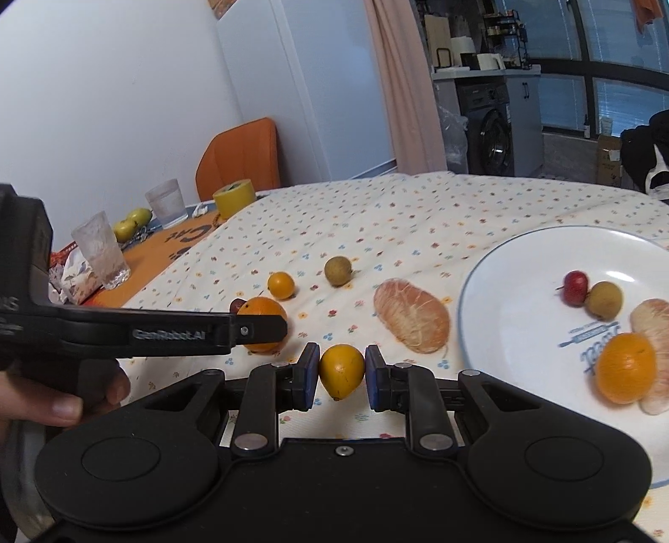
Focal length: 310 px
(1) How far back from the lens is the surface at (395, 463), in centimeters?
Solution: Depth: 5.1cm.
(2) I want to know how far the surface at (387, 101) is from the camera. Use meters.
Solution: Around 1.073m.
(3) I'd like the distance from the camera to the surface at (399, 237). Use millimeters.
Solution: Roughly 330mm from the viewpoint.
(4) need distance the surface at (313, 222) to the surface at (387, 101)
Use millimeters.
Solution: Close to 900mm.
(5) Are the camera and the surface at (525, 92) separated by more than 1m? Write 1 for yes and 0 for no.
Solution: 1
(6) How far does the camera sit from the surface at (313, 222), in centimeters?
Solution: Depth: 42.9cm.
